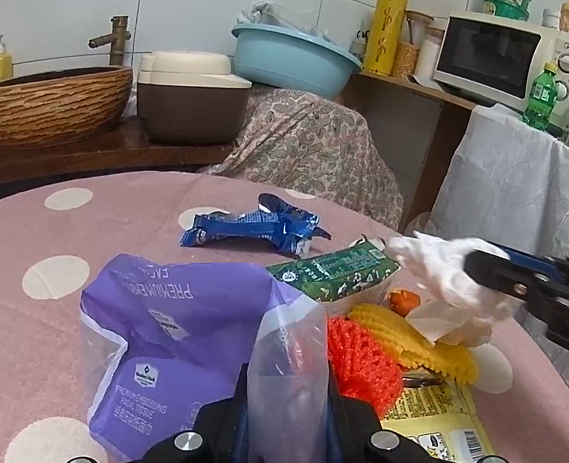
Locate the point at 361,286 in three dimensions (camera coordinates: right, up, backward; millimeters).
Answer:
(62, -43, -284)

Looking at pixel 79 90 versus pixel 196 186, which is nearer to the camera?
pixel 196 186

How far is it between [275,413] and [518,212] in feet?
2.42

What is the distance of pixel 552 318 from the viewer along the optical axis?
4.89 inches

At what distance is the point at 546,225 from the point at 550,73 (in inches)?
13.26

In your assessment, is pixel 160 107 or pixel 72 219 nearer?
pixel 72 219

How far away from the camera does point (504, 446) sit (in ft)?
0.66

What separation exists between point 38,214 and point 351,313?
15.14 inches

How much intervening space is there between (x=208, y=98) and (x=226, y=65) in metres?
0.09

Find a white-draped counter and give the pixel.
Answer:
(551, 203)

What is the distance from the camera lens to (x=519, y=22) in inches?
25.89

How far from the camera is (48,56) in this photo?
808mm

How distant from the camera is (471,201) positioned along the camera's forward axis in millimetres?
723

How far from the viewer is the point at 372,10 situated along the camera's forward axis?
1158 millimetres

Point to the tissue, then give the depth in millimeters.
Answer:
(434, 269), 192 millimeters

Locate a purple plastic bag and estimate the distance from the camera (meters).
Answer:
(167,321), 0.128 meters

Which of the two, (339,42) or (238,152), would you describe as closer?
(238,152)

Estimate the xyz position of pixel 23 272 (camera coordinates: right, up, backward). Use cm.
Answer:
(-25.1, -3.0, -28.2)

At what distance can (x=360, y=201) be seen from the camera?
92.4 centimetres

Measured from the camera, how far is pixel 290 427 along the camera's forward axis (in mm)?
76

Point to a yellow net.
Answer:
(411, 339)
